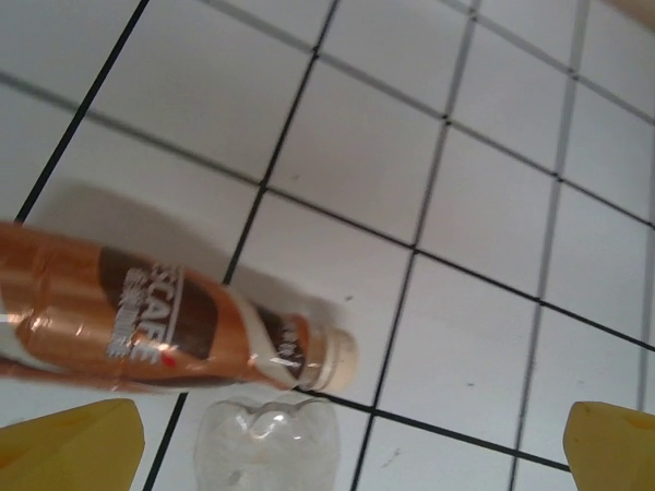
- In the camera image, the bottle at pixel <103, 316> is present on which side of the white cap at pixel <338, 371>: right or left?
- Left.
- After the white cap at pixel <338, 371> and the bottle at pixel <103, 316> trade places, the white cap at pixel <338, 371> ends up on which side of where it started in the image, left or right?
- Left.
